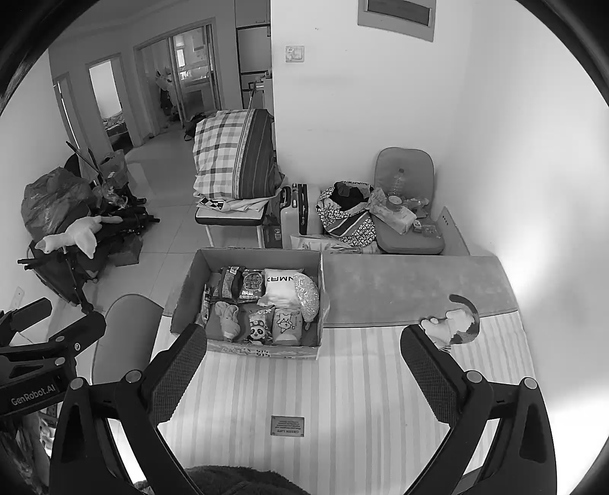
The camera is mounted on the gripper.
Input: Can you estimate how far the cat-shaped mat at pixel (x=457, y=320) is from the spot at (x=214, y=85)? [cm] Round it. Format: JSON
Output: {"result_cm": 426}
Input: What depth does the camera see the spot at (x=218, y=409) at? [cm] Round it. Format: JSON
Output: {"result_cm": 43}
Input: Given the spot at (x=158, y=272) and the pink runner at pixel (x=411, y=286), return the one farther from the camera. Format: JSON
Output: {"result": "spot at (x=158, y=272)"}
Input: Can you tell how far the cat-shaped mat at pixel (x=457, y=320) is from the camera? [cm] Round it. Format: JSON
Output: {"result_cm": 56}
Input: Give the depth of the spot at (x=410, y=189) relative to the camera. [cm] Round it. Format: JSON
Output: {"result_cm": 121}
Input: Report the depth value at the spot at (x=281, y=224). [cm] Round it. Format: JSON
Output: {"result_cm": 125}
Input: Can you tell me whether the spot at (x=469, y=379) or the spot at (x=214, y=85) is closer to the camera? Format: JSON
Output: {"result": "spot at (x=469, y=379)"}
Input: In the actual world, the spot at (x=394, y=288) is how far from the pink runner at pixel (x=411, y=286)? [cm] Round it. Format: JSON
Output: {"result_cm": 6}
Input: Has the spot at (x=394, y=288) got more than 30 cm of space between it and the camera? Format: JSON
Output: {"result": true}
